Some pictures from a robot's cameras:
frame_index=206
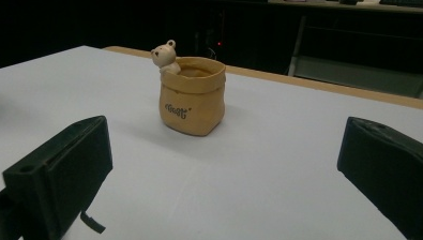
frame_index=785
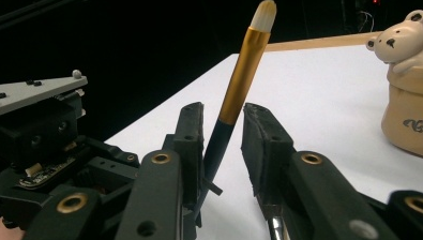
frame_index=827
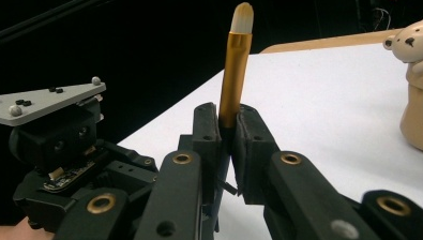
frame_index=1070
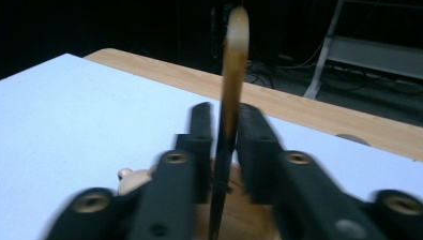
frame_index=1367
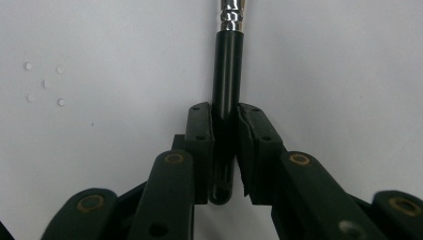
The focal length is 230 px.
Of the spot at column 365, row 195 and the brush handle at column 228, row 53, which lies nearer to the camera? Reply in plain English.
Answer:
Looking at the spot at column 365, row 195 and the brush handle at column 228, row 53, the camera sits closer to the brush handle at column 228, row 53.
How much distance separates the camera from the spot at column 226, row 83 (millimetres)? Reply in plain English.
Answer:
The depth of the spot at column 226, row 83 is 88 millimetres.
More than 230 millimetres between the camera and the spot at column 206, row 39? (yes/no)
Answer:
no
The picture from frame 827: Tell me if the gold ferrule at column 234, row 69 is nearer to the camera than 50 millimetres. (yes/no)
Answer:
no
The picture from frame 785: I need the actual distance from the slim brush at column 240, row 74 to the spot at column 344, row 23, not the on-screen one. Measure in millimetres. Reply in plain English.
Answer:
The segment joining the slim brush at column 240, row 74 and the spot at column 344, row 23 has a length of 1638 millimetres.
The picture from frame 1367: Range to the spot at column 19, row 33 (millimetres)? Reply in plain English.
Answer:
The spot at column 19, row 33 lies at roughly 101 millimetres from the camera.
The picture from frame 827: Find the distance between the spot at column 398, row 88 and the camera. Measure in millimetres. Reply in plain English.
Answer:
The spot at column 398, row 88 appears at a camera distance of 264 millimetres.
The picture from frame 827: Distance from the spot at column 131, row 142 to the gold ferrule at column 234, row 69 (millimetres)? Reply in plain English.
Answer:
The gold ferrule at column 234, row 69 and the spot at column 131, row 142 are 413 millimetres apart.
